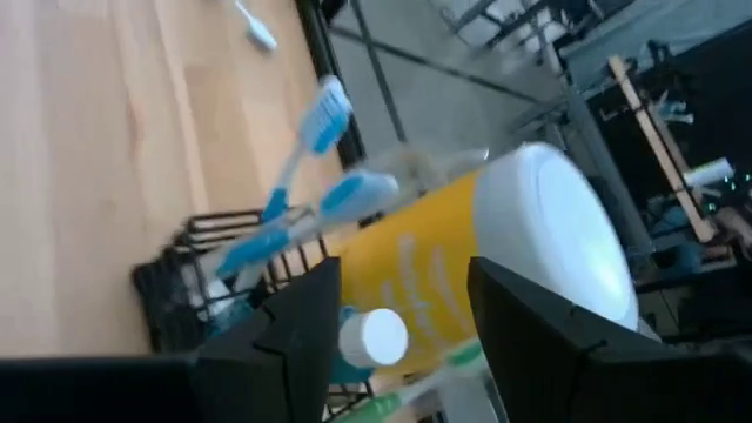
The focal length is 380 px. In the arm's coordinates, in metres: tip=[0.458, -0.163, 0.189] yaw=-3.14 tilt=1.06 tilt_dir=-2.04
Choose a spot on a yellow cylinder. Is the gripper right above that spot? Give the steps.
Yellow cylinder: pixel (471, 246)
Spot straight below the gripper: (194, 359)
Offset right in the image ≈ 0.061 m
Offset up in the image ≈ 0.034 m
Image right, in the arm's axes = (cos(yaw), sin(yaw)) = (cos(-3.14), sin(-3.14)) = (-1.000, -0.002)
Image up, in the arm's axes = (-sin(yaw), cos(yaw)) = (0.002, -1.000)
Move = offset right · image right + offset up · image up = 0.061 · (-1.000, -0.002) + 0.034 · (0.002, -1.000) = (-0.061, -0.034) m
Goal = tip + move = (0.458, -0.163) + (-0.061, -0.034) = (0.397, -0.197) m
Distance to move = √((-0.061)² + (-0.034)²) = 0.070 m
Lined up (within 0.02 m)? 0.070 ≥ 0.02, so no
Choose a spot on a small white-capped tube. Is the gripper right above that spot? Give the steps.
Small white-capped tube: pixel (376, 336)
Spot straight below the gripper: (194, 359)
Offset right in the image ≈ 0.026 m
Offset up in the image ≈ -0.007 m (measured in the arm's xy plane; from this camera angle, the point appears above the landing spot)
Image right, in the arm's axes = (cos(yaw), sin(yaw)) = (cos(-3.14), sin(-3.14)) = (-1.000, -0.002)
Image up, in the arm's axes = (-sin(yaw), cos(yaw)) = (0.002, -1.000)
Move = offset right · image right + offset up · image up = 0.026 · (-1.000, -0.002) + (-0.007) · (0.002, -1.000) = (-0.026, 0.007) m
Goal = tip + move = (0.458, -0.163) + (-0.026, 0.007) = (0.432, -0.156) m
Distance to move = √((-0.026)² + 0.007²) = 0.027 m
Lined up (within 0.02 m)? 0.027 ≥ 0.02, so no
